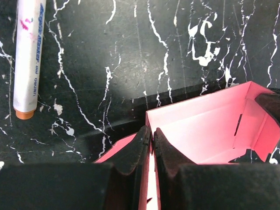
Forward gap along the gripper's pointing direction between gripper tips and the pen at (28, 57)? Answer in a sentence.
The approach-axis offset between the TCP and the pen at (28, 57) is 1.1 cm.
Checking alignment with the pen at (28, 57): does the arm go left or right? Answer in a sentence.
With respect to the fingers, the pen at (28, 57) is located on the left.
